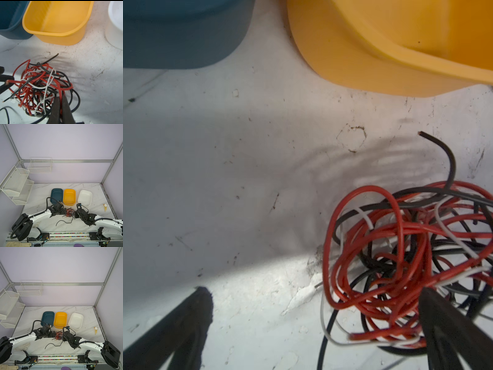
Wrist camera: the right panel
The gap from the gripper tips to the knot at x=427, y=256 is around 7.3 cm.
